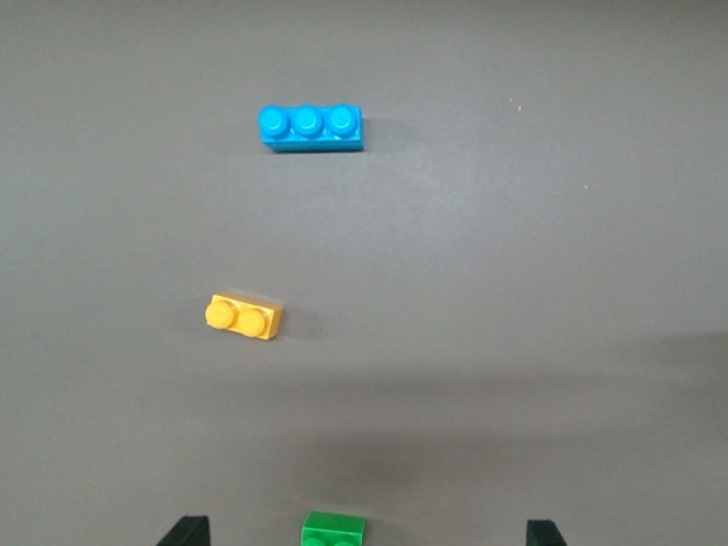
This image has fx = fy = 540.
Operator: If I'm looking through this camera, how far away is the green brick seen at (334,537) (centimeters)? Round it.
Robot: The camera is 55 centimeters from the green brick seen at (334,537).
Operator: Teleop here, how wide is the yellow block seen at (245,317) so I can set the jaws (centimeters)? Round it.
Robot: 4 centimeters
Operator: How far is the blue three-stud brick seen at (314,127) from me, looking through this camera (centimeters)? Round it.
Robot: That's 49 centimeters.
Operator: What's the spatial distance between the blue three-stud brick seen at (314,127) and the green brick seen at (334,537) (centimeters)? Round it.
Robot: They're about 40 centimeters apart.
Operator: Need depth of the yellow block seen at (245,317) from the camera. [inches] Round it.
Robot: I'd estimate 20 inches.
